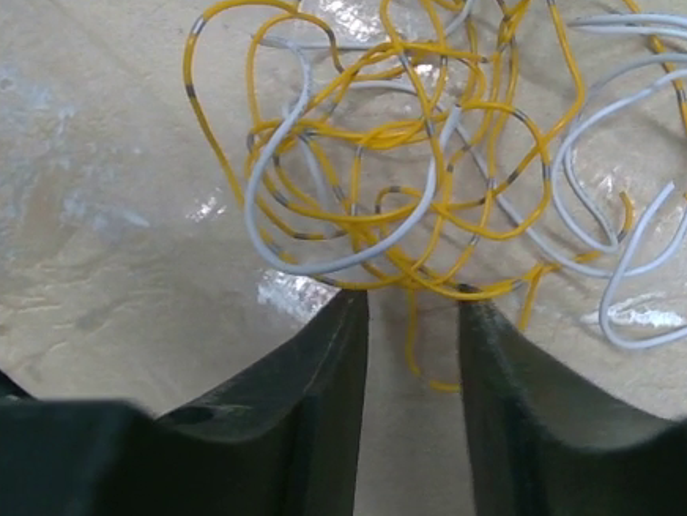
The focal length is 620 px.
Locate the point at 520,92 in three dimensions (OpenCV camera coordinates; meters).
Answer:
(0.047, -0.044, 0.158)

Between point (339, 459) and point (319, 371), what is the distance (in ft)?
0.047

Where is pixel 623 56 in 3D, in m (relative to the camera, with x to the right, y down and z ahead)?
(0.073, -0.053, 0.152)

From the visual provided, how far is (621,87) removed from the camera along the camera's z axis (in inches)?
5.98

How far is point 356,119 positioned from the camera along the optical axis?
0.170 metres

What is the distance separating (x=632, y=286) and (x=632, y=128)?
4.1 cm

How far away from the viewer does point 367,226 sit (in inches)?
6.59

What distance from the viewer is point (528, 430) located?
6.3 cm

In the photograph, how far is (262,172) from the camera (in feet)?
0.560

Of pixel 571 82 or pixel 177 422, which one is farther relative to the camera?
pixel 571 82

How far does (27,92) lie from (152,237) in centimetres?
6.0

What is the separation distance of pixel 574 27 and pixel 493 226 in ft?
0.186

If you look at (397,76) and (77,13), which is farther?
(77,13)

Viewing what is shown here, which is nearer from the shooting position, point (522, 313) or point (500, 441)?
point (500, 441)

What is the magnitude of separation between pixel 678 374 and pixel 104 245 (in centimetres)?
16.2

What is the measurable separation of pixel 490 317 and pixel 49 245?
0.138 m

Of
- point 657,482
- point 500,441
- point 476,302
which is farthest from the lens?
point 476,302

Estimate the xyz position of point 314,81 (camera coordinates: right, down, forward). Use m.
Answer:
(-0.008, -0.049, 0.173)

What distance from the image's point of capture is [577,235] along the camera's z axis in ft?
0.509

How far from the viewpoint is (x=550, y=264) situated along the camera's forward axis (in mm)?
157

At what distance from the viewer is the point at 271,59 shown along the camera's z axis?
6.93 inches

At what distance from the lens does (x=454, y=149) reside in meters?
0.163

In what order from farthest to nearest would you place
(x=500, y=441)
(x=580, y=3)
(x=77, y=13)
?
(x=77, y=13), (x=580, y=3), (x=500, y=441)
